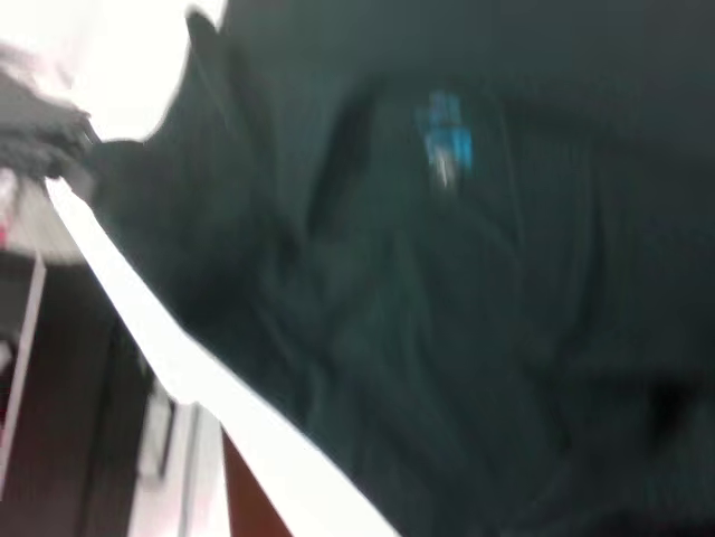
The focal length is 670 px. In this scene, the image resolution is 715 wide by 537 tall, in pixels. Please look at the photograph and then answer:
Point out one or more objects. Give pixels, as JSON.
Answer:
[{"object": "label", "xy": [447, 139]}, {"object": "shirt", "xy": [447, 291]}]

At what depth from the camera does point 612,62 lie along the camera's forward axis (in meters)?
0.285

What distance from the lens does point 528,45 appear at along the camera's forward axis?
0.319 metres

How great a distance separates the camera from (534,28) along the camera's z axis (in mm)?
318

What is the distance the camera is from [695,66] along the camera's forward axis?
0.260m

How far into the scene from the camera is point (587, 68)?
29.3 cm
